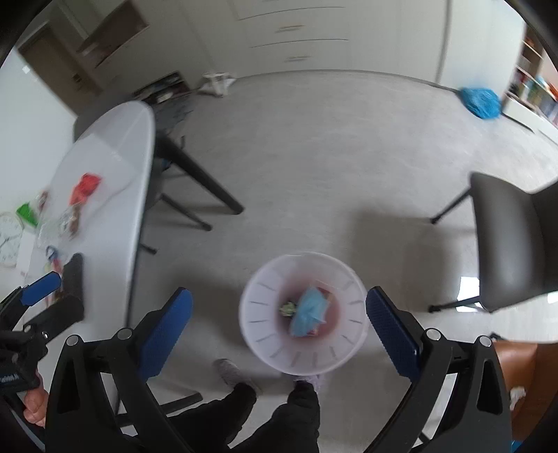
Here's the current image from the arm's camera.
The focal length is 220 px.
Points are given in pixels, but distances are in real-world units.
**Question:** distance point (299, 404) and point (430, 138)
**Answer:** approx 1517mm

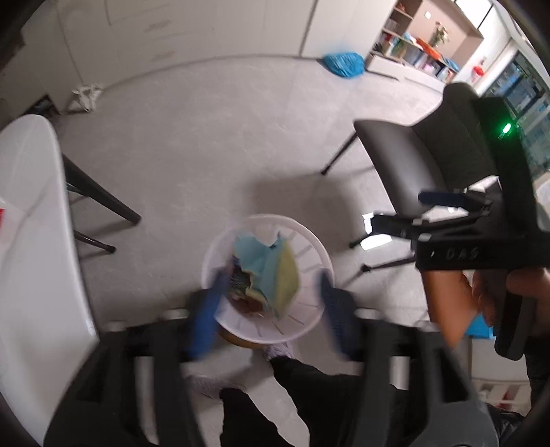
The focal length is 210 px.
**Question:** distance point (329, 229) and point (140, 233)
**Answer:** approx 917mm

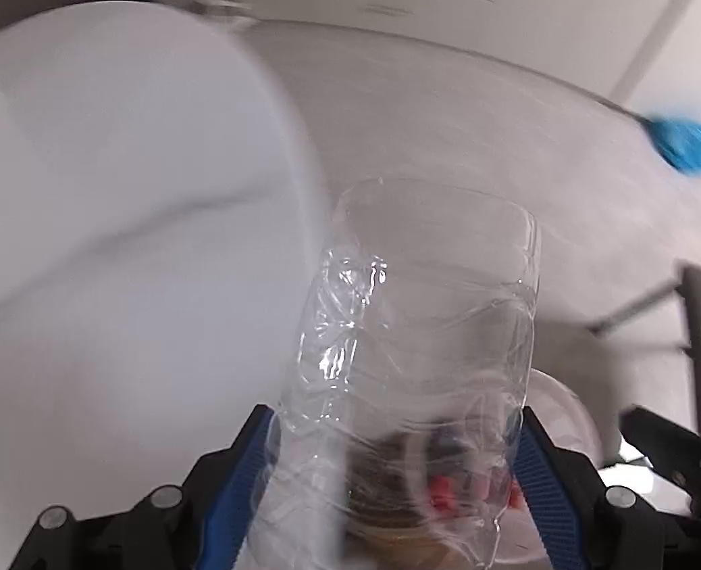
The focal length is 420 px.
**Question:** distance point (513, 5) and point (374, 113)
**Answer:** approx 831mm

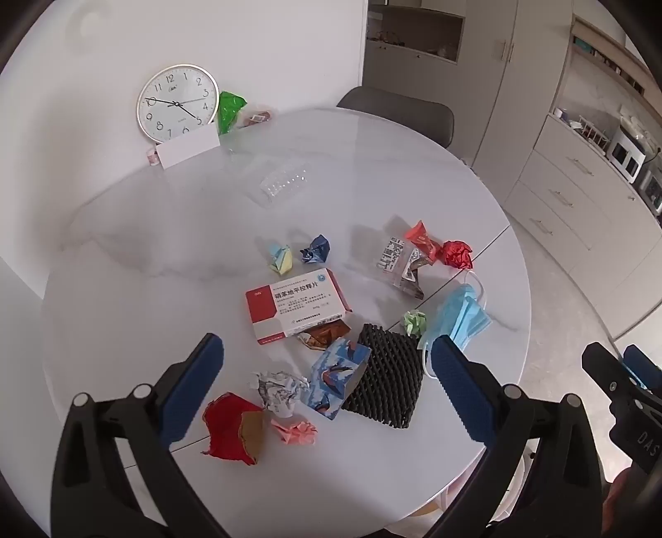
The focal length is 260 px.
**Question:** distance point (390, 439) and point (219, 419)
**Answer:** approx 212mm

